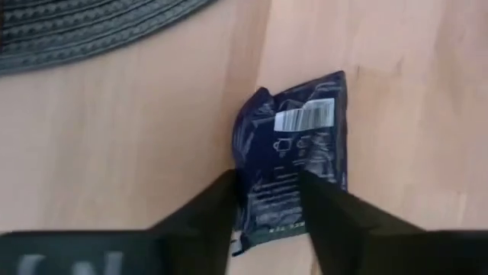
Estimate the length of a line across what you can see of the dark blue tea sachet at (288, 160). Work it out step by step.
True size ≈ 6.1 cm
Endpoints: (288, 88), (288, 237)
Size in the image = 237 − 88 = 149 px
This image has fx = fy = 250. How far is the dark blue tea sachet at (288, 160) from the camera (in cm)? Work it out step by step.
Depth = focal length × true size ÷ size in the image = 250 × 6.1 ÷ 149 = 10.2 cm
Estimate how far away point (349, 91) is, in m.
0.12
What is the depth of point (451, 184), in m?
0.14
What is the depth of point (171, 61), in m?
0.10
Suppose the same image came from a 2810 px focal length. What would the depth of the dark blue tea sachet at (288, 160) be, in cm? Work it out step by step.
Depth = focal length × true size ÷ size in the image = 2810 × 6.1 ÷ 149 = 115.0 cm
